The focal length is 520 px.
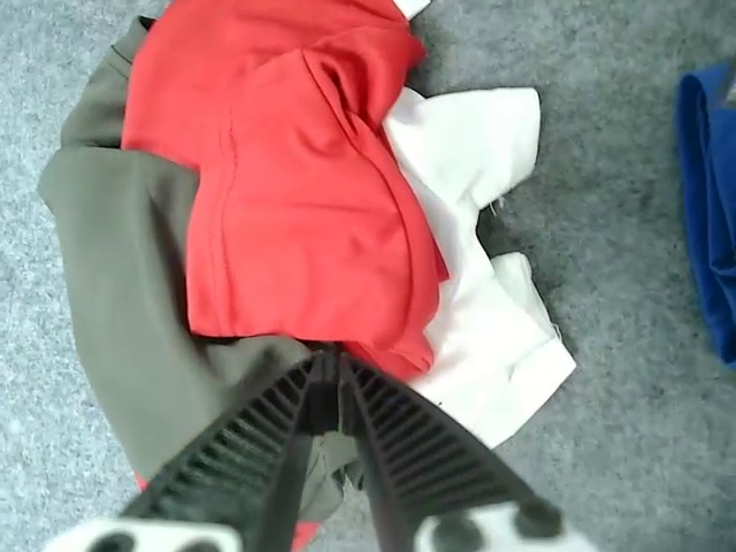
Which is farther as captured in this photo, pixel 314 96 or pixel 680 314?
pixel 680 314

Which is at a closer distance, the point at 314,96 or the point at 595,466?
the point at 314,96

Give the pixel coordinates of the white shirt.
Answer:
(483, 289)

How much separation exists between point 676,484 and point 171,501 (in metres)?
0.23

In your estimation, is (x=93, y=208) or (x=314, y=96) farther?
(x=93, y=208)

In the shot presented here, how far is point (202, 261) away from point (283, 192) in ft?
0.15

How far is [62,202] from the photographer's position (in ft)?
0.82

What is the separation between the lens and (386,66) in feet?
0.68

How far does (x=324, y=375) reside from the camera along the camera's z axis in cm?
12.2

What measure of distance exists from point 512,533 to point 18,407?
338 millimetres

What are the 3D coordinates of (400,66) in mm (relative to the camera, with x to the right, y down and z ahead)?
(14, -86, 211)

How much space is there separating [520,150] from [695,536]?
0.612 ft

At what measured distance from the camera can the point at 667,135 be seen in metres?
0.23

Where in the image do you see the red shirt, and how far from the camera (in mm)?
[300,173], 197 mm

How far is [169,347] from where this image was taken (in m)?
0.21

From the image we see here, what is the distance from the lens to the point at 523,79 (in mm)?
245

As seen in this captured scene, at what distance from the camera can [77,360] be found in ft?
1.00

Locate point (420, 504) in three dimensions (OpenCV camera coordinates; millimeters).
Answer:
(8, 36, 82)

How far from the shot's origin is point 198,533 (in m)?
0.07

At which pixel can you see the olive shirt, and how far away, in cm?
[128, 299], 22.5 cm
